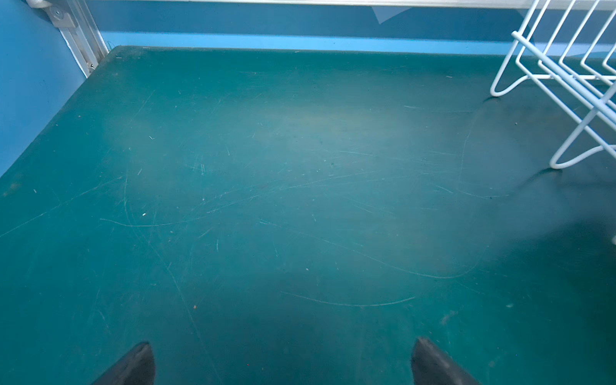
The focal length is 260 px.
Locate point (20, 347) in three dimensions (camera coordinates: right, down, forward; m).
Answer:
(-0.164, 0.082, 0.126)

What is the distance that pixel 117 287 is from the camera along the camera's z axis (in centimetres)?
15.1

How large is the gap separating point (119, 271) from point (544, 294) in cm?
27.8

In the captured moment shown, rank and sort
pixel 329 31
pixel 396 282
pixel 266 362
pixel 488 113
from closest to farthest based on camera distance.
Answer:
1. pixel 266 362
2. pixel 396 282
3. pixel 488 113
4. pixel 329 31

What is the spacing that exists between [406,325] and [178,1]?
1.302 ft

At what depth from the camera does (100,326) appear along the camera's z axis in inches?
5.39

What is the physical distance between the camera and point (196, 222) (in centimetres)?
18.3

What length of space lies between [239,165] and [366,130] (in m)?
0.130

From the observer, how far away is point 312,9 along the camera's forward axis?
333mm

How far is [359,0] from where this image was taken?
0.305m

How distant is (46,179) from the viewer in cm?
19.6

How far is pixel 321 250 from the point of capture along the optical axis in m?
0.180

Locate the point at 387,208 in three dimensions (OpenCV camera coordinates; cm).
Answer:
(6.1, 1.3, 21.0)

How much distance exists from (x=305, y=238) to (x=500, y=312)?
0.417ft

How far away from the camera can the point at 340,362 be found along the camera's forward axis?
141mm

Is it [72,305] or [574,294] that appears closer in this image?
[72,305]

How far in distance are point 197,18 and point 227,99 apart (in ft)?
0.450

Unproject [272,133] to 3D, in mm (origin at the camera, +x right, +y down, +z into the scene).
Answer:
(-36, -52, 251)

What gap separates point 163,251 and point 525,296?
0.240 m

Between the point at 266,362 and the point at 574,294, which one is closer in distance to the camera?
the point at 266,362

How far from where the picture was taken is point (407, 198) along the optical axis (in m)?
0.218

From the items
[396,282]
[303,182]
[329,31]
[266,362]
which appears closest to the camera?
[266,362]
